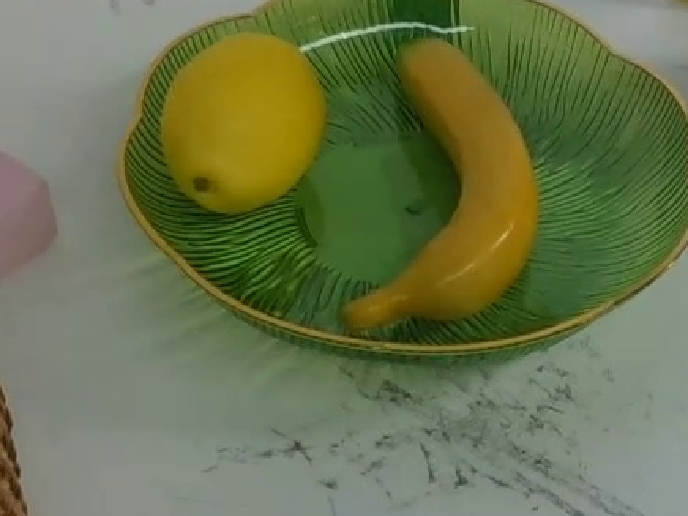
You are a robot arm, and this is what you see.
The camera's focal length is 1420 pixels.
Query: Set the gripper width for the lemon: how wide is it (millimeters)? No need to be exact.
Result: About 75 mm.
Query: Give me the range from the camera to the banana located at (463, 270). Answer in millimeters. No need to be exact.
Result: About 571 mm.
